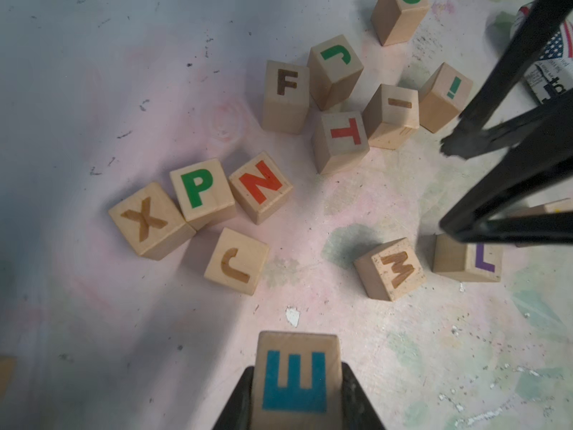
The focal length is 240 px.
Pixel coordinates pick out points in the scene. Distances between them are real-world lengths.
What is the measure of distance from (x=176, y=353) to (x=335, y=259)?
114mm

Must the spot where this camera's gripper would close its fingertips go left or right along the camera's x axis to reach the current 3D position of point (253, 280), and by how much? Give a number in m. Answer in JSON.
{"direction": "left", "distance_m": 0.022}

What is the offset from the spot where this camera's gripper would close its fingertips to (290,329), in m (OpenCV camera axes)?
(-0.001, 0.014, 0.062)

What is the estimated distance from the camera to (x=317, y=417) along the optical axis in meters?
0.069

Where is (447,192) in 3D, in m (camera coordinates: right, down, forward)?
(0.132, -0.017, 0.192)

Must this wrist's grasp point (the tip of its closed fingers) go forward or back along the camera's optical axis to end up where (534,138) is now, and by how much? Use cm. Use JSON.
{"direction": "back", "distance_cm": 2.2}

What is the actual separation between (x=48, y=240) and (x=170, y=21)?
0.161 m

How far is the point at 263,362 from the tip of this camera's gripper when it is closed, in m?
0.021

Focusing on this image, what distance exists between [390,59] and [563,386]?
28.2cm

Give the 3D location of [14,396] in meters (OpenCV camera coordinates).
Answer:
(-0.145, 0.090, 0.128)

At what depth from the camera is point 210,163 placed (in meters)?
0.147

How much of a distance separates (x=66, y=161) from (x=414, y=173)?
0.791 feet

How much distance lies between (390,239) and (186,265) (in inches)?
5.65

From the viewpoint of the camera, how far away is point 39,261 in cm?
14.3

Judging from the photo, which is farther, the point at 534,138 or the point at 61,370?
the point at 61,370

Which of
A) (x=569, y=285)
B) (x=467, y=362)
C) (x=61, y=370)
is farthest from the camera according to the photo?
(x=569, y=285)

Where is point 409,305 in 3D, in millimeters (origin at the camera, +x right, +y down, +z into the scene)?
(90, 62, 168)

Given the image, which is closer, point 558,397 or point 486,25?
point 558,397

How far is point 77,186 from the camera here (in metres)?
0.155

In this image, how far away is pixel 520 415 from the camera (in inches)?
6.38

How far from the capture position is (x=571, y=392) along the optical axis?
171 millimetres

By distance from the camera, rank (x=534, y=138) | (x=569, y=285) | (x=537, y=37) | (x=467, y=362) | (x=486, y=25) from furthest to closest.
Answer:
(x=486, y=25), (x=569, y=285), (x=467, y=362), (x=537, y=37), (x=534, y=138)

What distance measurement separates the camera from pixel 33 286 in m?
0.140

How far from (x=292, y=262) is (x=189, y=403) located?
0.098 metres

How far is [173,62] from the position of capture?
0.181 m

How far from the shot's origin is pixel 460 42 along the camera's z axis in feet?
0.743

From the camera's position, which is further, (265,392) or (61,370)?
(61,370)
